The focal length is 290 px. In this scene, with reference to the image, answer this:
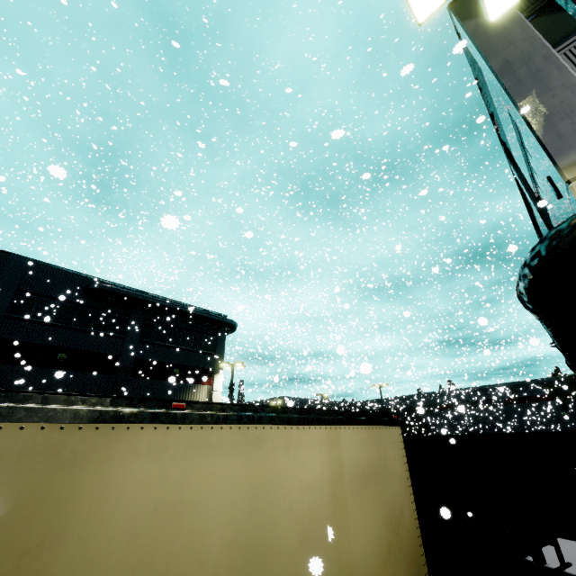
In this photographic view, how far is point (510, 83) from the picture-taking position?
6.64 m

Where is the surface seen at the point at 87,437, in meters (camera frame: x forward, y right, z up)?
(2.32, -1.61, -1.21)

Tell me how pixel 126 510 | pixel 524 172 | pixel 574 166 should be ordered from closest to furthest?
1. pixel 126 510
2. pixel 574 166
3. pixel 524 172

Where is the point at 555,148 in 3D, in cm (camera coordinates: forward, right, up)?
(559, 520, 270)

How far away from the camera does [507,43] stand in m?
7.01

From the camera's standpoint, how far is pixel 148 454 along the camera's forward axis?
8.46 ft

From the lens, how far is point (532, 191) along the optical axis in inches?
501

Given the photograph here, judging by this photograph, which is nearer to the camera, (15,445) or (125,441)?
(15,445)

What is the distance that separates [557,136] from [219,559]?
860 cm

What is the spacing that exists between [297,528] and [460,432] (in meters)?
62.8

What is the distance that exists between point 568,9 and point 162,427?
19.4 feet

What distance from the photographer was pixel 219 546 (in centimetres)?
272

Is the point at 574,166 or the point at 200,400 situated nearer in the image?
the point at 574,166

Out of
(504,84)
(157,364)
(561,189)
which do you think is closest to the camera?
(561,189)

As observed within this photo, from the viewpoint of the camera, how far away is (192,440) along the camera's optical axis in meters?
2.88

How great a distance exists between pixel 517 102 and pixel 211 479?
30.0ft

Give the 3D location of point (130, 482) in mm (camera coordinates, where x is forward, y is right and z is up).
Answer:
(2412, -1323, -1632)

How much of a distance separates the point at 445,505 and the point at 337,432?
24.6ft

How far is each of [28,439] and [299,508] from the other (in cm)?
291

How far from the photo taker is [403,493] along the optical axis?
508 centimetres

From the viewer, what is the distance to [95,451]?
233cm

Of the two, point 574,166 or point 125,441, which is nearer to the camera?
point 125,441

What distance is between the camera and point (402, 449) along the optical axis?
18.2ft
